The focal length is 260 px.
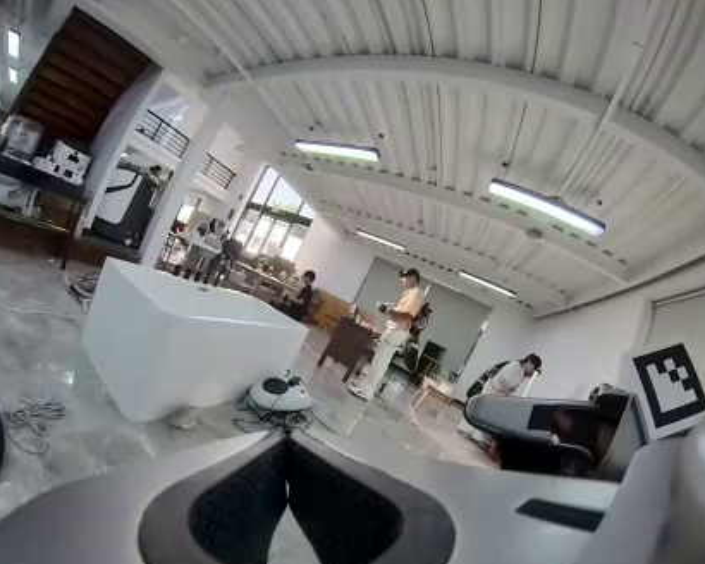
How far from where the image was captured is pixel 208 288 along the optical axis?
5.619ft

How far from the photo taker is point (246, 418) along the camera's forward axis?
4.436ft

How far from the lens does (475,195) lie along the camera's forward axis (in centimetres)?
335.8

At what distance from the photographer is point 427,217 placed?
4660 millimetres

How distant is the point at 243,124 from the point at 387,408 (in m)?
4.51

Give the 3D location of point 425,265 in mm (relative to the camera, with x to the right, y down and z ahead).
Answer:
(1646, -374, 6018)

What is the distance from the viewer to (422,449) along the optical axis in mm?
2265

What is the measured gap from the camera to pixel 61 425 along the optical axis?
19.26 inches

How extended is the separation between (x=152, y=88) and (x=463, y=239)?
208.86 inches

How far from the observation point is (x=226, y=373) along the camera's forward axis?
1281 millimetres

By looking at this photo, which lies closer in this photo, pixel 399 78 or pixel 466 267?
pixel 399 78

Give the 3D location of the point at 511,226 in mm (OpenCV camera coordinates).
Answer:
(1970, -698, 3149)

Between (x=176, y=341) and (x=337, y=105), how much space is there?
3.00 meters

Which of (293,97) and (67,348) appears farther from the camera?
(293,97)

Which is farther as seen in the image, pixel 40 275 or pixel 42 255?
pixel 42 255

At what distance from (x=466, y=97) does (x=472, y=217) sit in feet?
7.12

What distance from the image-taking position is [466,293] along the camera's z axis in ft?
18.87

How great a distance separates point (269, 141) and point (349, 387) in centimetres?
408.9

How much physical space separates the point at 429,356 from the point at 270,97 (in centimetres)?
536.5

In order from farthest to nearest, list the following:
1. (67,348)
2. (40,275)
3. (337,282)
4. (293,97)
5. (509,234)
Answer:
1. (337,282)
2. (509,234)
3. (293,97)
4. (40,275)
5. (67,348)

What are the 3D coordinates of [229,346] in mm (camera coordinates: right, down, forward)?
(-633, 337, 1221)

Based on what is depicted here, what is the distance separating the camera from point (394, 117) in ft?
8.69

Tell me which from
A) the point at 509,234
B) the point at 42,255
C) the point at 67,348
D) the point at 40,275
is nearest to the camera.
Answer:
the point at 67,348
